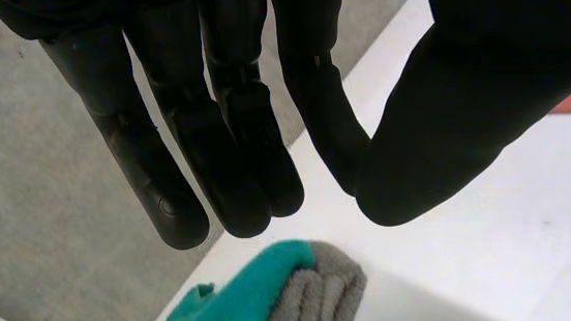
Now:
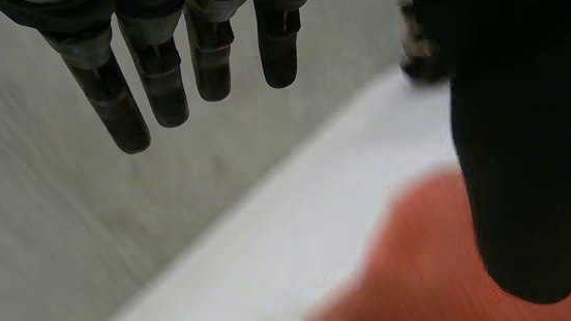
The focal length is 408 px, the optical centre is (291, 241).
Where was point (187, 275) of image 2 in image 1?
[355, 87]
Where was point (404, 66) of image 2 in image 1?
out of view
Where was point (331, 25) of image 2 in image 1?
out of view
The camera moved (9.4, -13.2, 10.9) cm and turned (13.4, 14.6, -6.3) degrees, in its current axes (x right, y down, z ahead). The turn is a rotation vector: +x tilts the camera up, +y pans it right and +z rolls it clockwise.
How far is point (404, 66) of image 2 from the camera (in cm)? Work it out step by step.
In image 1: out of view, so can't triangulate
Estimated depth ≈ 62.7 cm
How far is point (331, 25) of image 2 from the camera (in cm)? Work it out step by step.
In image 1: out of view, so can't triangulate
Estimated depth ≈ 80.5 cm
